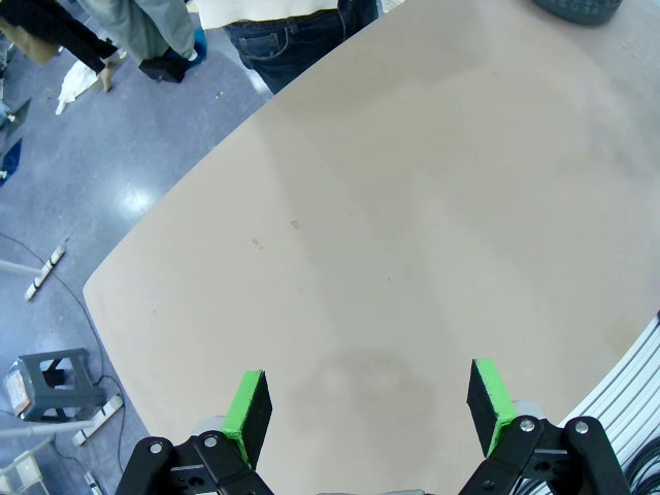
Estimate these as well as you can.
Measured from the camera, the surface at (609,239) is 0.37 metres away.
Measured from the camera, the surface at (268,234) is 0.48 metres away.
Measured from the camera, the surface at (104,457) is 1.47 metres away.
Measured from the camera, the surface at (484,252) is 0.41 metres away.
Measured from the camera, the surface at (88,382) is 1.49 metres away.
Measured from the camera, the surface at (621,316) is 0.34 metres away.
